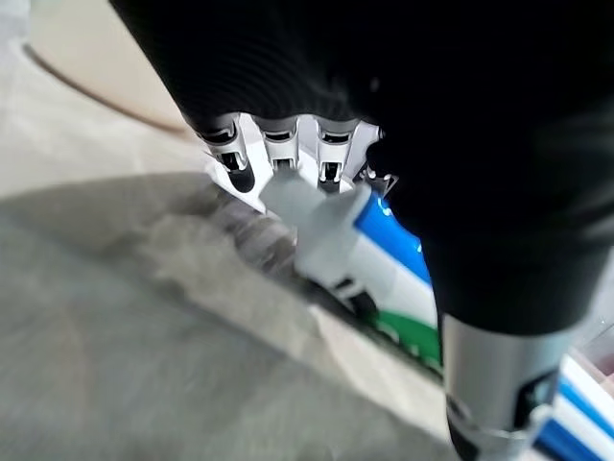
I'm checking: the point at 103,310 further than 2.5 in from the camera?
Yes
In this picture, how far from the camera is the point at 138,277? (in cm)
About 12.1 cm
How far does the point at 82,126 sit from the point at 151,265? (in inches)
About 2.8 in
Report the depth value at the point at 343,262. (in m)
About 0.115 m
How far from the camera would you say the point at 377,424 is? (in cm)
About 13.6 cm
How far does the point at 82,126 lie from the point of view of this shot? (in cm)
About 13.4 cm
